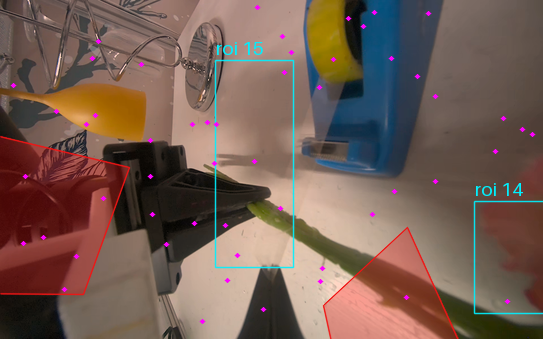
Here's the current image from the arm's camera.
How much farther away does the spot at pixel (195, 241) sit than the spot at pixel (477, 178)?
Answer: Roughly 41 millimeters.
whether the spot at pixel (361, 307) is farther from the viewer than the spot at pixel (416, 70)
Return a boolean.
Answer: True
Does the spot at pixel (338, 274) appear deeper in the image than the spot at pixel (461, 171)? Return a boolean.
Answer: True
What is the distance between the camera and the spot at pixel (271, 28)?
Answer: Roughly 217 millimeters.
